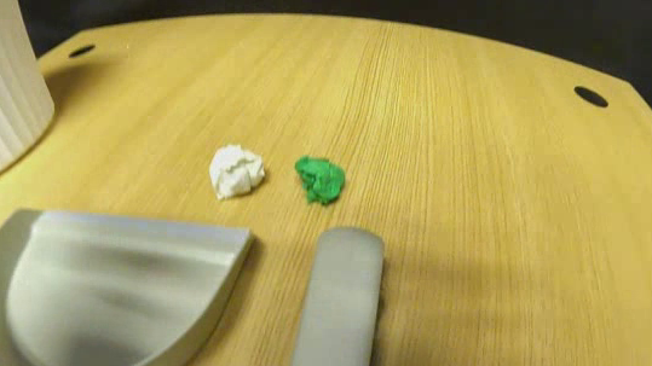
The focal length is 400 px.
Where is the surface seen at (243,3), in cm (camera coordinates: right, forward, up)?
(-13.1, 58.8, 35.6)

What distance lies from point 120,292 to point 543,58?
65.7cm

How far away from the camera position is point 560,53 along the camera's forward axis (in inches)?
20.69

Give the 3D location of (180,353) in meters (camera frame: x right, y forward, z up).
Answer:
(-0.074, 0.169, -0.096)

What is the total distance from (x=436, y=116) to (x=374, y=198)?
0.474 feet

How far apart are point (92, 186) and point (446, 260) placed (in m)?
0.288

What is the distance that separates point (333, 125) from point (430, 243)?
157 mm

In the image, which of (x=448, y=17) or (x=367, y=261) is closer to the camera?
(x=367, y=261)

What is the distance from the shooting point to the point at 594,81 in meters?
0.495

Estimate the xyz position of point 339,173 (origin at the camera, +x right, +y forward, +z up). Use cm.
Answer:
(1.0, 28.0, 0.8)

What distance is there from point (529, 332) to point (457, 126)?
0.747 feet

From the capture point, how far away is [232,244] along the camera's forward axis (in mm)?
232

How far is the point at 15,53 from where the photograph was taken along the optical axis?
0.910 ft

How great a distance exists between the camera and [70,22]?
24.70 inches

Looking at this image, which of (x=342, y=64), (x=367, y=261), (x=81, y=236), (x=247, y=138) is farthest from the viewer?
(x=342, y=64)

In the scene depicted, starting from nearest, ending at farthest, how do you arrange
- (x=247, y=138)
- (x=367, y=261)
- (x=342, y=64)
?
(x=367, y=261) < (x=247, y=138) < (x=342, y=64)

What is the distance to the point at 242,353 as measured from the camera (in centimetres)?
18.9

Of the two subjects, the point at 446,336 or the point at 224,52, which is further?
the point at 224,52

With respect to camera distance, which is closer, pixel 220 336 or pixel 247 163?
pixel 220 336

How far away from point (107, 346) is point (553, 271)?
299 millimetres

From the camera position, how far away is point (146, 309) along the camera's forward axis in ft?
0.665

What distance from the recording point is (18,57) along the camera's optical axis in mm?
284

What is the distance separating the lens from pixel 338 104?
1.235 feet
